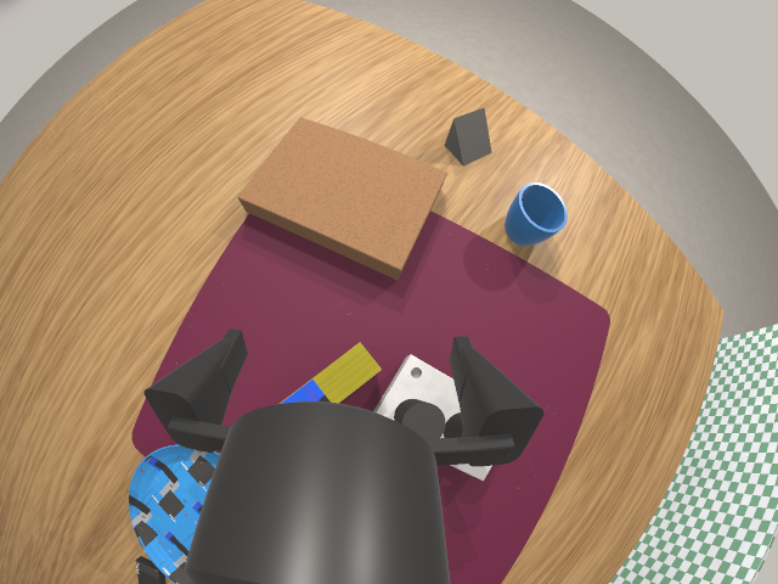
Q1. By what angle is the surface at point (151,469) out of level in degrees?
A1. 34

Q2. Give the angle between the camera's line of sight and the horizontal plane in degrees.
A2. 74

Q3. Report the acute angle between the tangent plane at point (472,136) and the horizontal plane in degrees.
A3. 52

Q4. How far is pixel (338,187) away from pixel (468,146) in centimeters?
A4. 16

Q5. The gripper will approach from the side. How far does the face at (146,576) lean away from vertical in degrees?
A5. 90

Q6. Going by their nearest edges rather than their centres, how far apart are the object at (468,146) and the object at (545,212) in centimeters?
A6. 7

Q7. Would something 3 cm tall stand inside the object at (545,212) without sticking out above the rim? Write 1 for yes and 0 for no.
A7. 1

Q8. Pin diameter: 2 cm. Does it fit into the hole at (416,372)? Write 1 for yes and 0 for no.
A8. 0

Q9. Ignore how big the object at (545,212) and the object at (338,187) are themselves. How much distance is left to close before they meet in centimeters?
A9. 7

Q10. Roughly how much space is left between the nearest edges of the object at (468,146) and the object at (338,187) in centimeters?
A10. 4

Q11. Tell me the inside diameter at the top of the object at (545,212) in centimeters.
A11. 5

